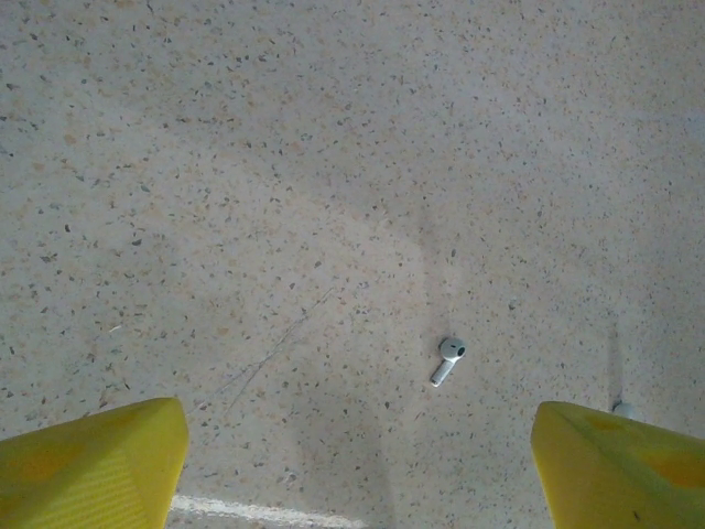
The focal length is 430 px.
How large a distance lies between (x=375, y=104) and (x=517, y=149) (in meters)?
0.117

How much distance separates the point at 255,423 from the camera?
227mm

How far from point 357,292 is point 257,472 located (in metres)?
0.111

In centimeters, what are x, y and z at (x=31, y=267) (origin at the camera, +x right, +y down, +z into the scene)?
(-13.9, 0.1, 18.4)

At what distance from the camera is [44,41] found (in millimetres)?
185

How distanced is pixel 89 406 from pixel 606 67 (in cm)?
42.7

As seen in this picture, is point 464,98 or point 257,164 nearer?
point 257,164

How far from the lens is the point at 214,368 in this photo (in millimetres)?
218

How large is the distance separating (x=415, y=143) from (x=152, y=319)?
18.1 centimetres

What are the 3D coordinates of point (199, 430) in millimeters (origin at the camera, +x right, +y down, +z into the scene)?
(-77, 84, 215)

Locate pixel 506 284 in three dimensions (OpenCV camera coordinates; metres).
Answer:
(0.109, 0.015, 0.303)

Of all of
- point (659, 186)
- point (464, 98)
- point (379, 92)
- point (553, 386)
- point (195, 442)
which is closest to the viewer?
point (195, 442)

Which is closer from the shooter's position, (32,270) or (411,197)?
(32,270)

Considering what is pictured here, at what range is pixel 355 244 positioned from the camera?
251 millimetres

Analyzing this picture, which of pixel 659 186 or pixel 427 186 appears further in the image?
pixel 659 186

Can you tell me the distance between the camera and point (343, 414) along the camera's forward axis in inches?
9.80

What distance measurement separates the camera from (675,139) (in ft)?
1.285

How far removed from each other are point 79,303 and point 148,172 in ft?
0.222

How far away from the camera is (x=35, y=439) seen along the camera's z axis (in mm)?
70

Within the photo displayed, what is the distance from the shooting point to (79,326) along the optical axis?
7.56 inches

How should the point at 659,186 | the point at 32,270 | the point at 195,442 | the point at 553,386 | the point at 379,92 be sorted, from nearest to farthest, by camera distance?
1. the point at 32,270
2. the point at 195,442
3. the point at 379,92
4. the point at 553,386
5. the point at 659,186

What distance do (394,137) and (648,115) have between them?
10.43 inches

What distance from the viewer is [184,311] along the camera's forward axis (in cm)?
21.1
